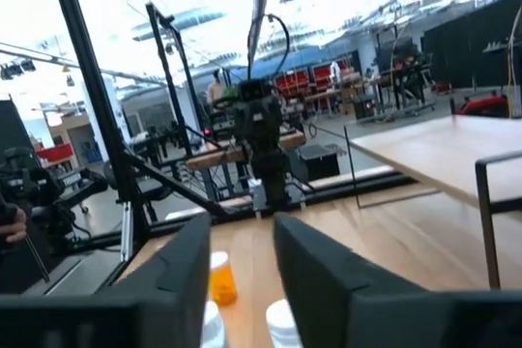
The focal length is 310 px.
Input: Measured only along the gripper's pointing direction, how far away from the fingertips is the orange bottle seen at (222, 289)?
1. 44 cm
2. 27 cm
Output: 2. 27 cm
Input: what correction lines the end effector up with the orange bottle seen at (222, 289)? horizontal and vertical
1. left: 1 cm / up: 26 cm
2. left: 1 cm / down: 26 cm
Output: 2. left: 1 cm / down: 26 cm
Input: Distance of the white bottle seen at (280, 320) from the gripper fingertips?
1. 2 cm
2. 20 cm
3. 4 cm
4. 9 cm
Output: 2. 20 cm
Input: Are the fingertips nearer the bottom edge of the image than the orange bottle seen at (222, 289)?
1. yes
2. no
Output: 2. no
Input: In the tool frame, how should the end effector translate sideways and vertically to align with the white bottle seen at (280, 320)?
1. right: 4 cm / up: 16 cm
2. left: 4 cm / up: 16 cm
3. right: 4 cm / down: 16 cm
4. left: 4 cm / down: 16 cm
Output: 3. right: 4 cm / down: 16 cm
